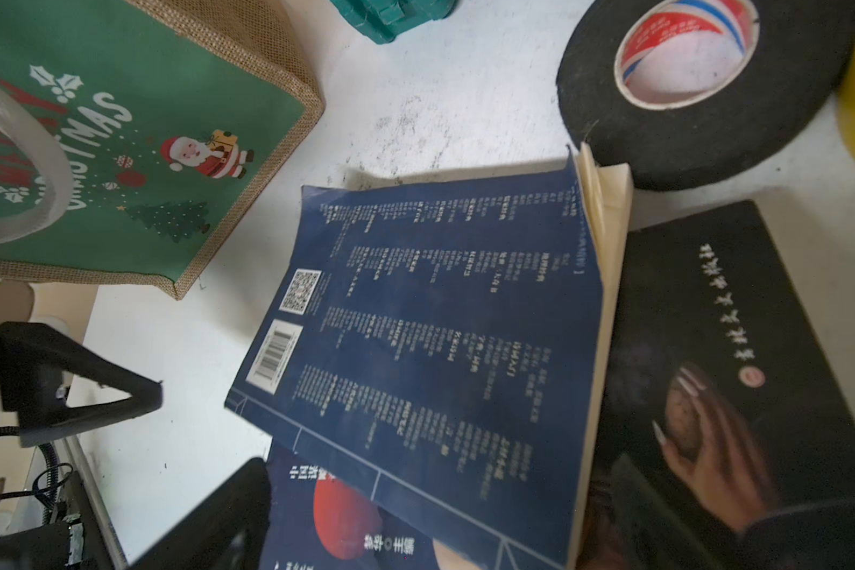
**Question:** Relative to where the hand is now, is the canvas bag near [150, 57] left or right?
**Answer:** Left

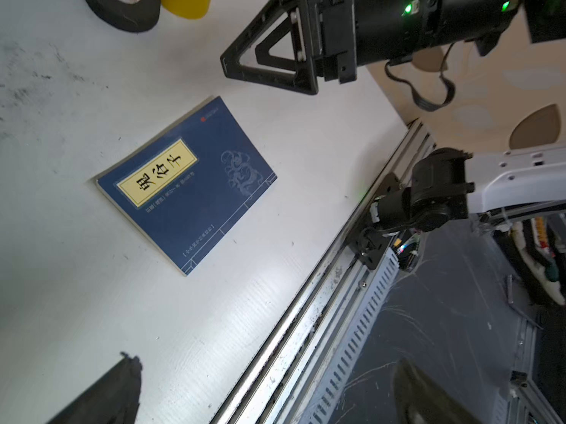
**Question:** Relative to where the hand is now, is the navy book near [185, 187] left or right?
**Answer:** Left

